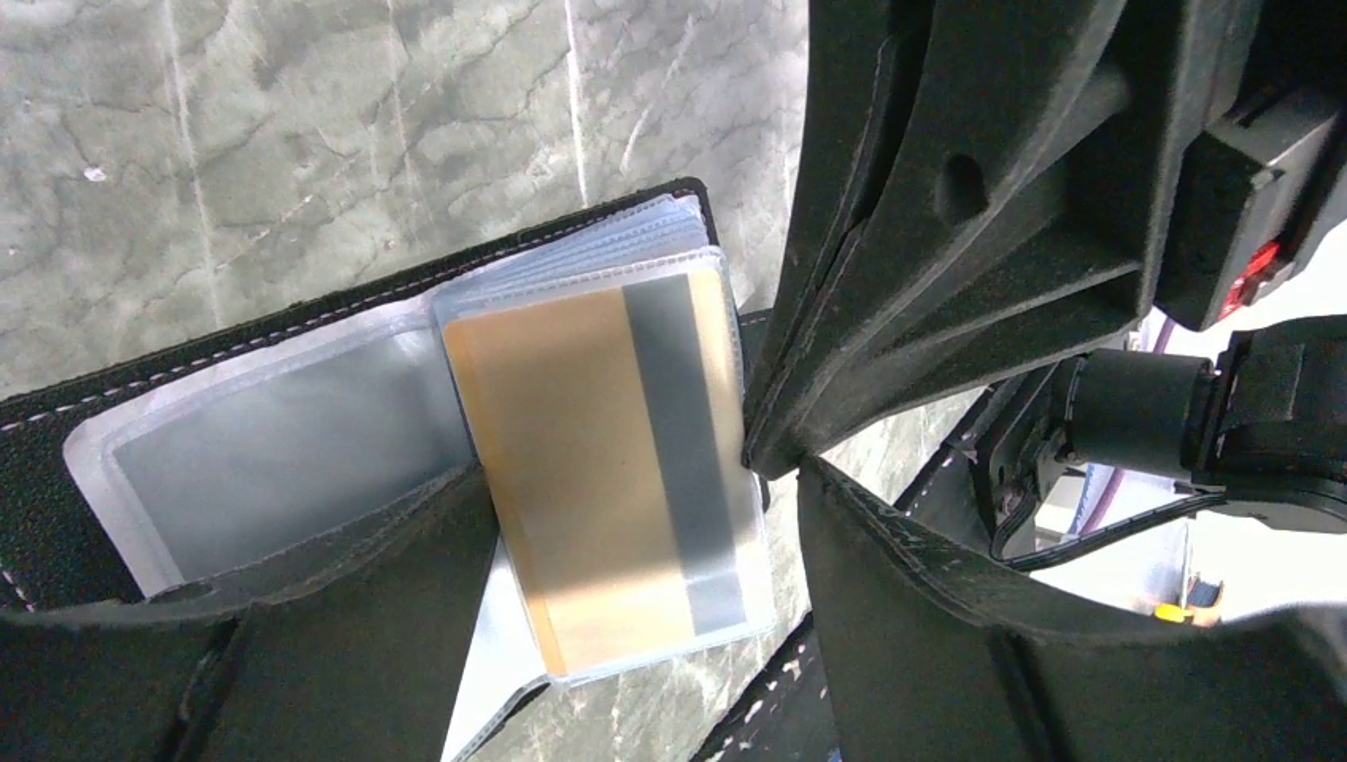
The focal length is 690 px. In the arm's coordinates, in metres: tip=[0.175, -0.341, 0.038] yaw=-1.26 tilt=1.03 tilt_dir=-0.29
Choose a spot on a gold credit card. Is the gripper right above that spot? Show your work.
Gold credit card: at (596, 373)
Going straight down, the gripper lands at: (643, 465)
Gap right in the picture ≈ -0.015 m
Gap up in the picture ≈ 0.021 m
Picture right, in the arm's axes = (cos(yaw), sin(yaw)) = (cos(-1.26), sin(-1.26)) = (0.306, -0.952)
Picture up, in the arm's axes = (-sin(yaw), cos(yaw)) = (0.952, 0.306)
Move = gap right × picture right + gap up × picture up = -0.015 × (0.306, -0.952) + 0.021 × (0.952, 0.306) = (0.015, 0.021) m
Target = tip + move = (0.175, -0.341) + (0.015, 0.021) = (0.190, -0.320) m
Length of the move = √(0.015² + 0.021²) = 0.026 m
Lined up (within 0.02 m)? 0.026 ≥ 0.02, so no
